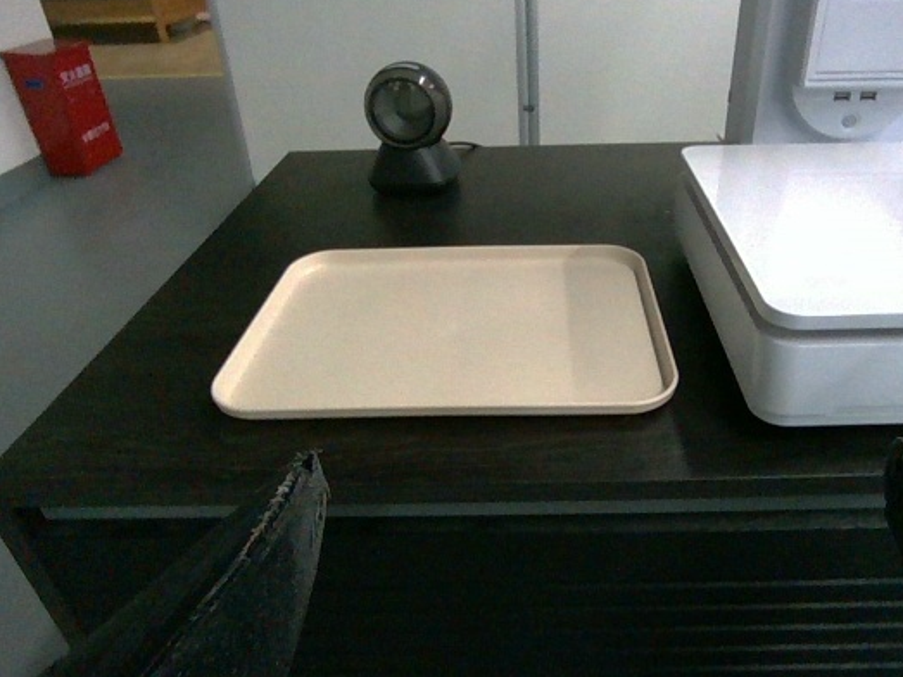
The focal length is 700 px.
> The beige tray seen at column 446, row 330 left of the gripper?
Yes
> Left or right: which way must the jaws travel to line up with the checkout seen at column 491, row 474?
Left
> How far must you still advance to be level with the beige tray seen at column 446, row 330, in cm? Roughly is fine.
36 cm
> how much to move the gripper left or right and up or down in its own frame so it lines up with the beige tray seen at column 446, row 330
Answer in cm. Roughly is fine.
Left by 8 cm; down by 21 cm
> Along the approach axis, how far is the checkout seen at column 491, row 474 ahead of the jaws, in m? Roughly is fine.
0.22 m
